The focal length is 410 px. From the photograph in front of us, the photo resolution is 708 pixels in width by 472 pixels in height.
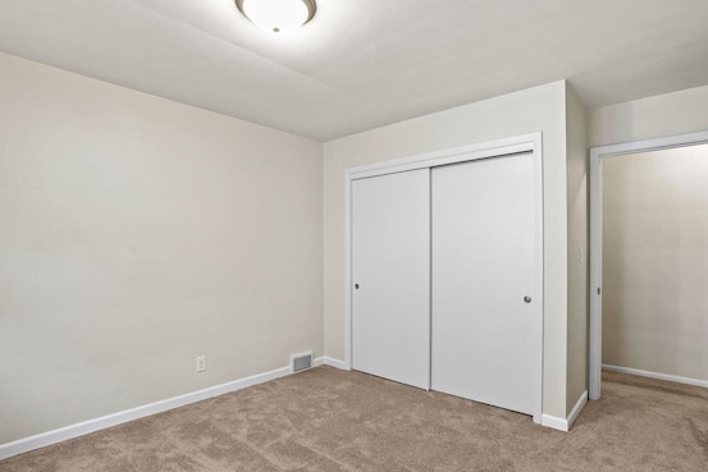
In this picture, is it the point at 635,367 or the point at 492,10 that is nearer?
the point at 492,10

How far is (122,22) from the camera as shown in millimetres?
2086

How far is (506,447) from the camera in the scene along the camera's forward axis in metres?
2.45

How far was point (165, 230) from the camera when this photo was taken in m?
3.13

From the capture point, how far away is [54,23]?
2.12 m

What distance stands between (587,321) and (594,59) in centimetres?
198

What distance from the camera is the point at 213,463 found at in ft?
7.51

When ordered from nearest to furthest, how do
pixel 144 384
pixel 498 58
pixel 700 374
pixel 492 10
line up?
pixel 492 10, pixel 498 58, pixel 144 384, pixel 700 374

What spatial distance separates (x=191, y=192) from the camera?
10.8ft

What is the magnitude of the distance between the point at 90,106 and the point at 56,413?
201cm

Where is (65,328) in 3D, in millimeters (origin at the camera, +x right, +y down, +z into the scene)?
(-1862, 598, 2631)

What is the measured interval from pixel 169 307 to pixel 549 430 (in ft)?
9.46

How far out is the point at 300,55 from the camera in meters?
2.44

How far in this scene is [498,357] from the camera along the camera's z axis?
308 centimetres

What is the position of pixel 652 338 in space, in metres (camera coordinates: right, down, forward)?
(2.84, 0.98, 3.81)

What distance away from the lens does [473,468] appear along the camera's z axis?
221 cm

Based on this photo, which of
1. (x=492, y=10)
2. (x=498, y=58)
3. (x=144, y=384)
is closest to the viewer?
(x=492, y=10)

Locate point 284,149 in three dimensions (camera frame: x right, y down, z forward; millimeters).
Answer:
(-677, -852, 4028)

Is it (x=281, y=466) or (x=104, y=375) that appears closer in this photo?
(x=281, y=466)

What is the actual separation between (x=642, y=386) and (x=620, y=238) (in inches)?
55.6

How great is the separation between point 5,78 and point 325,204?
105 inches

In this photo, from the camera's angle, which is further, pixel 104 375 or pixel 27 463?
pixel 104 375

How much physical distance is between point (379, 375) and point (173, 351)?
1.85 meters
